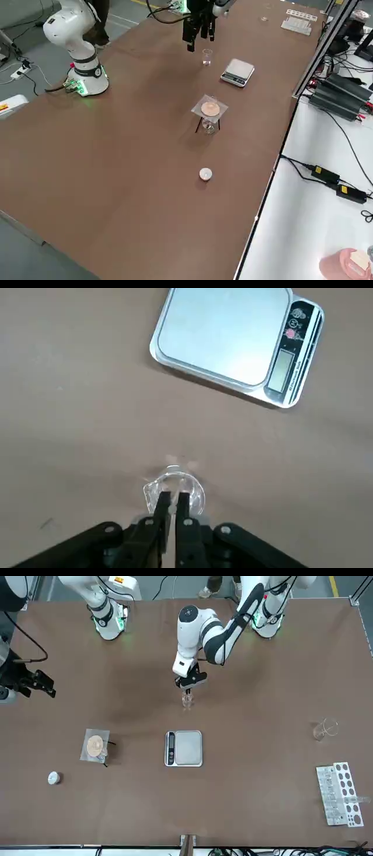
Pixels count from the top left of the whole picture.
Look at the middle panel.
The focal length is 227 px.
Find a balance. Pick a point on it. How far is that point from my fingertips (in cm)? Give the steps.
Where the fingertips would meet: at (175, 504), depth ≈ 15.6 cm
Balance: at (224, 335), depth ≈ 27.0 cm
Ahead = object depth - fingertip depth = 27.0 - 15.6 = 11.4 cm
Right of the fingertips ≈ 5.3 cm
Down from the fingertips ≈ -16.6 cm
Distance = sqrt(ahead^2 + right^2 + down^2) = sqrt(11.4^2 + 5.3^2 + (-16.6)^2) = 20.8 cm
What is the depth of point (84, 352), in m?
0.292
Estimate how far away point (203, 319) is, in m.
0.269
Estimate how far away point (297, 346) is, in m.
0.291
